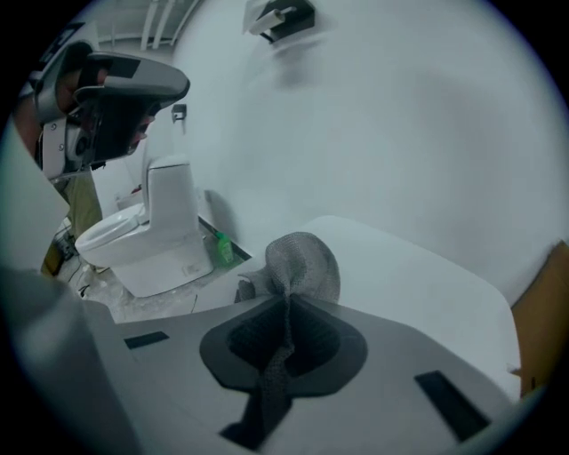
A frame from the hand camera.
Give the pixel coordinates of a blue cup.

I can't answer that: there isn't a blue cup in the photo.

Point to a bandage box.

I don't see any bandage box in this image.

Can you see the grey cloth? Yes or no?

yes

